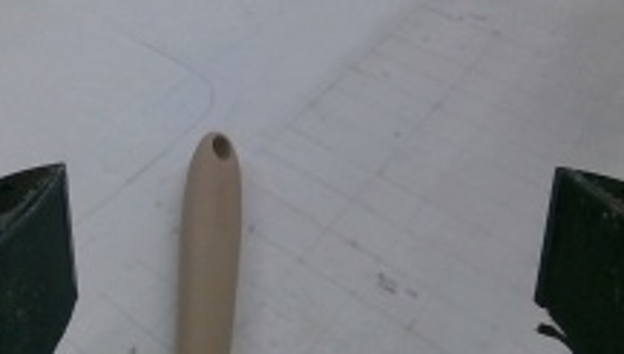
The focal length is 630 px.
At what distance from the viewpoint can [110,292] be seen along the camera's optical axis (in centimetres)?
22.2

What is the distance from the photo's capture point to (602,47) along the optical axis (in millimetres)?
366

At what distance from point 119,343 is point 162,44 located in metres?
0.175

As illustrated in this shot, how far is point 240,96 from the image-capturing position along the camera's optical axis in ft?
0.997

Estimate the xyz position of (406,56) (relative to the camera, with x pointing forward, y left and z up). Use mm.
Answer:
(342, -50, 65)

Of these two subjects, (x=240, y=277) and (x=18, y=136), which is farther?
(x=18, y=136)

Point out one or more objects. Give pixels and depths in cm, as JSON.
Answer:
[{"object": "handle", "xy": [208, 289], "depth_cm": 21.5}]

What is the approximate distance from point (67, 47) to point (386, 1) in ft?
0.613

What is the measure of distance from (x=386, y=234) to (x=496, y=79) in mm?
126

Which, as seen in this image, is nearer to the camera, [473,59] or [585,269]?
[585,269]

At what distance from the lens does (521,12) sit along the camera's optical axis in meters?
0.384

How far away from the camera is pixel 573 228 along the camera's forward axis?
0.095 metres

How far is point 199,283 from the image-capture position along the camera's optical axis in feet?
0.709

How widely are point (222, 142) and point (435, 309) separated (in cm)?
10.7

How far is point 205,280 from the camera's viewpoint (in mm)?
217

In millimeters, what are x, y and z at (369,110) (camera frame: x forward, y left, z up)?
(307, -27, 32)

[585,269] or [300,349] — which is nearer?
[585,269]

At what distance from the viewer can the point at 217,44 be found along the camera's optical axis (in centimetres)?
33.2
